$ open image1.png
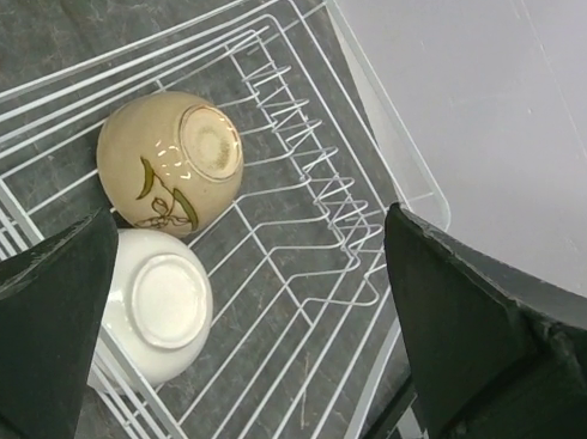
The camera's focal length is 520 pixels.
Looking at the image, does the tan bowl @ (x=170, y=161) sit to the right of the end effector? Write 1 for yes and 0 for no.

0

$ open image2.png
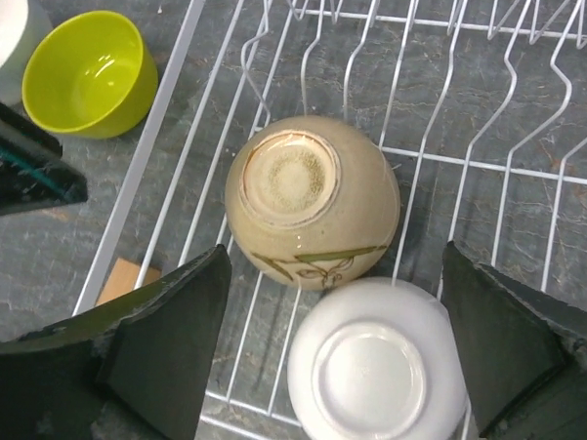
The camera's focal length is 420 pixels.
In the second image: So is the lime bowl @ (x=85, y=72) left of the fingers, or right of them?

left

